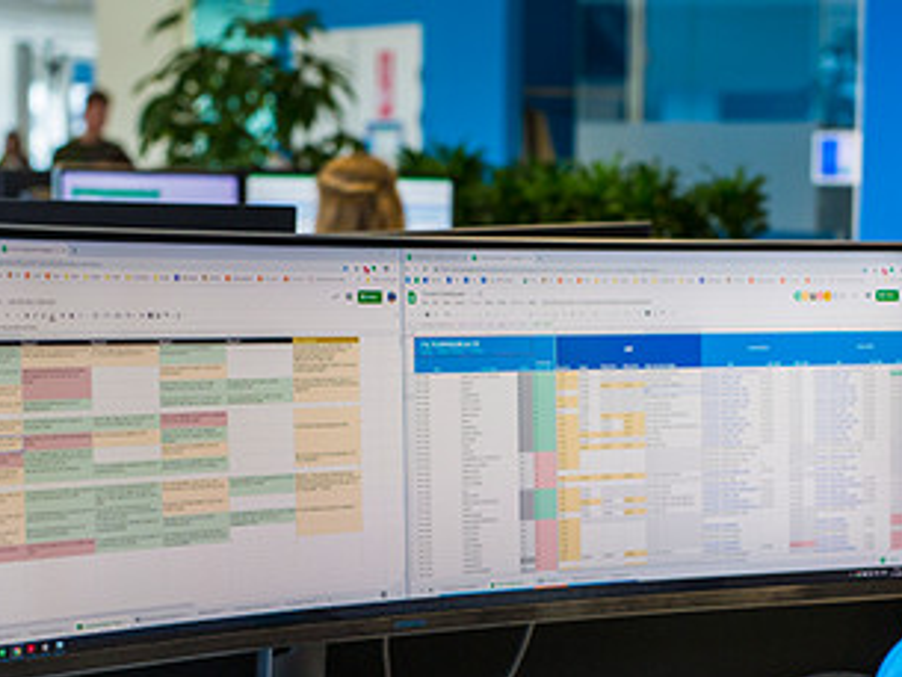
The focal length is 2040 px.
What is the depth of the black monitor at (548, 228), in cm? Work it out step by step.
Endpoints: (415, 232), (653, 231)
True size ≈ 25.0 cm
Size in pixels = √((653 − 415)² + (232 − 231)²) = 238 px
Distance = focal length × true size / size in pixels = 2040 × 25.0 / 238 = 214.3 cm
